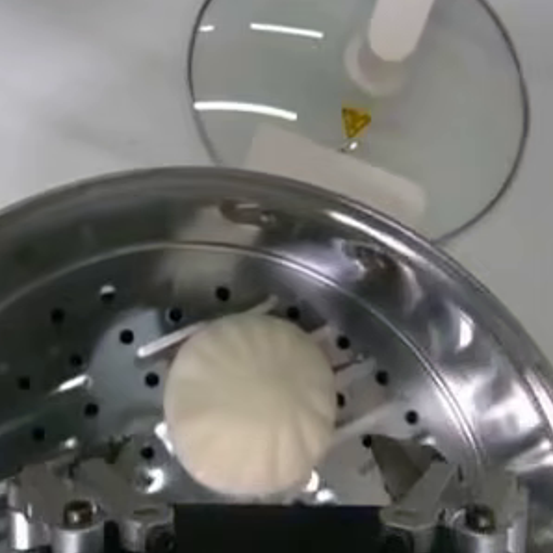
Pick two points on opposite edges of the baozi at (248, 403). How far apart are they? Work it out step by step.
Real size: about 7.0 cm
Endpoints: (164, 403), (336, 403)
Apparent size = 336 - 164 = 172 px
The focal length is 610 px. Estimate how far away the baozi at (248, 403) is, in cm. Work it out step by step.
Distance from the camera = focal length * real size / apparent size = 610 * 7.0 / 172 = 24.8 cm
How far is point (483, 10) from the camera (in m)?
0.526
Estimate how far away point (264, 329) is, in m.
0.249
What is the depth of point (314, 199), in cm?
23.0
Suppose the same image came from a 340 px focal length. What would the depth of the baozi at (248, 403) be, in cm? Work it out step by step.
Distance from the camera = focal length * real size / apparent size = 340 * 7.0 / 172 = 13.8 cm
